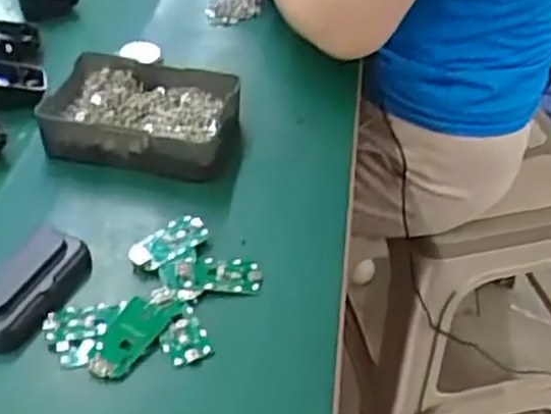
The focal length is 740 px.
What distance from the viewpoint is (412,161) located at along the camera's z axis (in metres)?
0.89

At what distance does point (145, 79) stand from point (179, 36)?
12.0 cm

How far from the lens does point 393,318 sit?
46.96 inches

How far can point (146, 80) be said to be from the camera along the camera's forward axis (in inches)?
28.68

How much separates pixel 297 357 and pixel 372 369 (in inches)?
29.75

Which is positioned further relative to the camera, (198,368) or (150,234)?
(150,234)

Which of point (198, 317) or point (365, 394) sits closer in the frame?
point (198, 317)

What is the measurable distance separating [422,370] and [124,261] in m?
0.66

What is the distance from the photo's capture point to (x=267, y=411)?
0.50 m

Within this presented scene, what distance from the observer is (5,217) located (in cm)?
62.1

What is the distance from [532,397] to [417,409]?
0.660 feet

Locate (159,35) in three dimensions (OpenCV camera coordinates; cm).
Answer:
(-12.7, -18.8, 81.8)

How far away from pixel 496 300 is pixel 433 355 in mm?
433

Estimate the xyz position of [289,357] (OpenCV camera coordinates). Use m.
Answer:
(0.010, 0.108, 0.533)

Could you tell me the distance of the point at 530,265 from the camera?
1027 mm

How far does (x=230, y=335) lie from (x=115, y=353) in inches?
3.16

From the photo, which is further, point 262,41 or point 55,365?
point 262,41

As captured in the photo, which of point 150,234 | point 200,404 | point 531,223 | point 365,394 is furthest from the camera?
point 365,394

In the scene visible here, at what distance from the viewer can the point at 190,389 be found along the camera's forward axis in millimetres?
507

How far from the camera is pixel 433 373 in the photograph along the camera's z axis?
44.26 inches

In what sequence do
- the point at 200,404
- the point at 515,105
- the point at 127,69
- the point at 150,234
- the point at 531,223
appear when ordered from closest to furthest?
the point at 200,404, the point at 150,234, the point at 127,69, the point at 515,105, the point at 531,223

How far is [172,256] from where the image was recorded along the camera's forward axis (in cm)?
58.0

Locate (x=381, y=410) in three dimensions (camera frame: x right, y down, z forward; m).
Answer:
(0.178, 0.341, 1.245)
